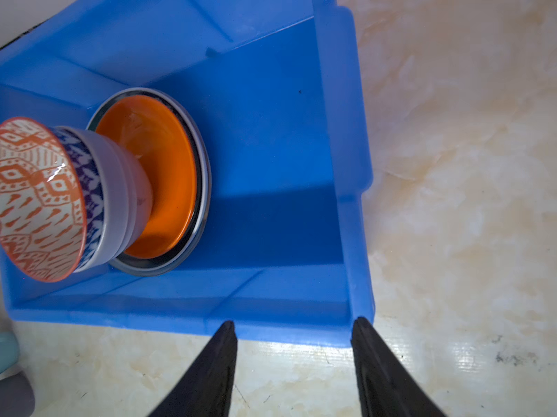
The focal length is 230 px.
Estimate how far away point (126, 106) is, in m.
0.24
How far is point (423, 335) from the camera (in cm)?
20.2
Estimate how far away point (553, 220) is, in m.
0.17
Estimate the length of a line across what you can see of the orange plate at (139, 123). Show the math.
Physical span ≈ 14.6 cm
Opposite edges: (133, 95), (170, 249)
Apparent span = sqrt((170 - 133)^2 + (249 - 95)^2) = 158 px
